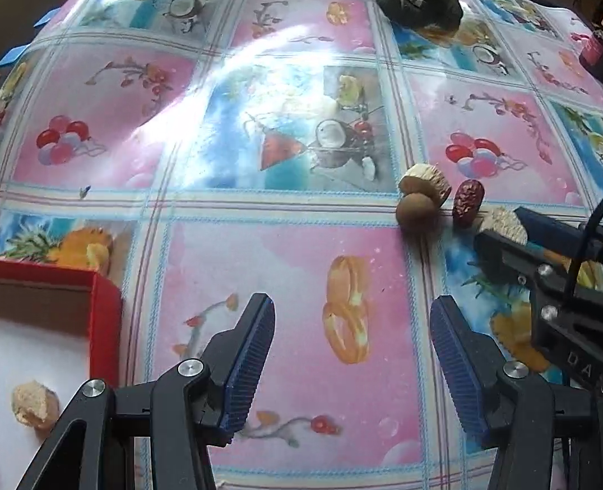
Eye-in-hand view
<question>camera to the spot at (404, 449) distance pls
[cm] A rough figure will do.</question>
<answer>Its depth is about 14 cm.</answer>
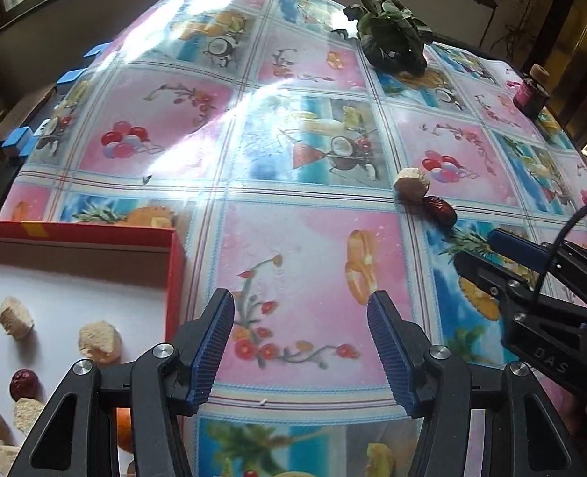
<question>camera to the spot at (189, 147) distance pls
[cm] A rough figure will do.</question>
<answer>Its depth is about 23 cm.</answer>
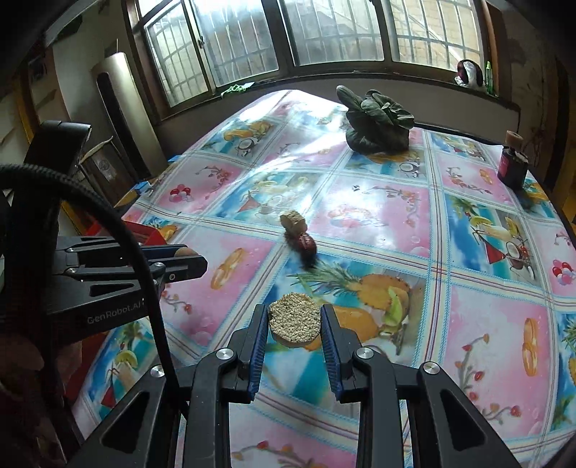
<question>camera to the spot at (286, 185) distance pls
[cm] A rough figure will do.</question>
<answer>Its depth is about 31 cm.</answer>
